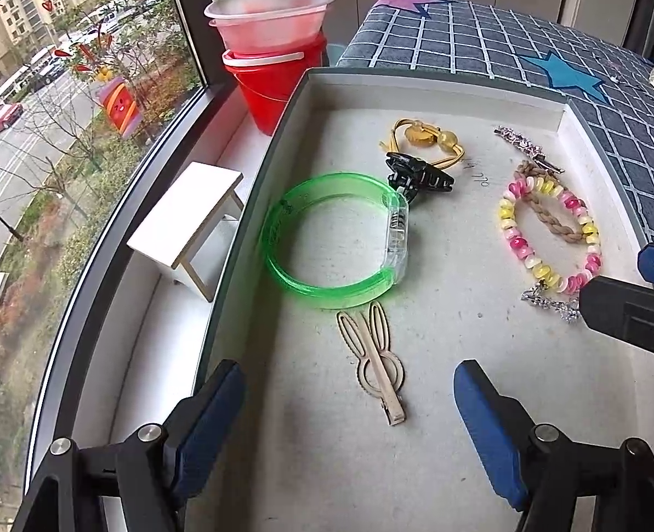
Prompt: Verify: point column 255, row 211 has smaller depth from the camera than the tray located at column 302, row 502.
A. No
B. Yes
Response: A

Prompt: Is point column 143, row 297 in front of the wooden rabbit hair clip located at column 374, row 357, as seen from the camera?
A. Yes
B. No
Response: B

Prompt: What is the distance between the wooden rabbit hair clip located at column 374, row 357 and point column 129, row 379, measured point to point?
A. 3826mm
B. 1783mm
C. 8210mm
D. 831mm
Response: D

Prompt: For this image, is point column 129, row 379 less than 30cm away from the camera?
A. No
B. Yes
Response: A

